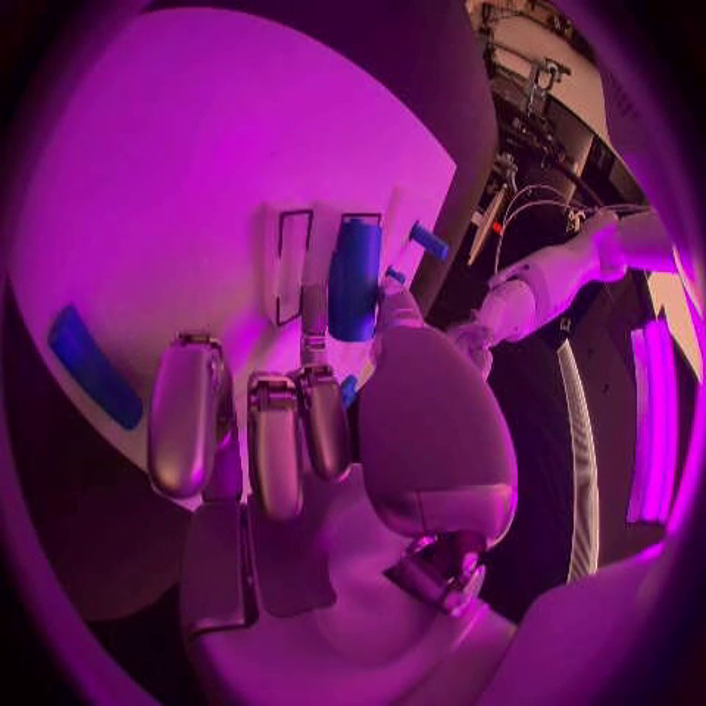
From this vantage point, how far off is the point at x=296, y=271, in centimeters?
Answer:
Roughly 10.4cm
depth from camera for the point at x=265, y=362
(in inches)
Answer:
Roughly 5.6in
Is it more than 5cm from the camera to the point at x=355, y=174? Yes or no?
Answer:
Yes
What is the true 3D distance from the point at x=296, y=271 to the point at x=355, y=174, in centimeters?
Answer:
Roughly 6.5cm
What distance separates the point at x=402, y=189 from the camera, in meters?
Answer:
Roughly 0.152m
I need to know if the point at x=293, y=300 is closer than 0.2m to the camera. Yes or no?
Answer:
Yes
